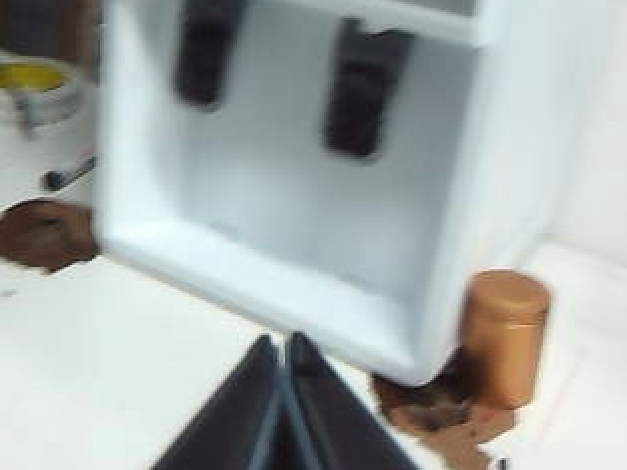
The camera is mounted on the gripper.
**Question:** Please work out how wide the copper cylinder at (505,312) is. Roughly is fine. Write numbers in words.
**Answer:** forty-four millimetres

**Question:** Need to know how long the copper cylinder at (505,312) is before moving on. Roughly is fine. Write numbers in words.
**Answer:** seventy-eight millimetres

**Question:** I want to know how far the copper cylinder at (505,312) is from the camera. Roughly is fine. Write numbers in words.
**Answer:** five hundred seven millimetres

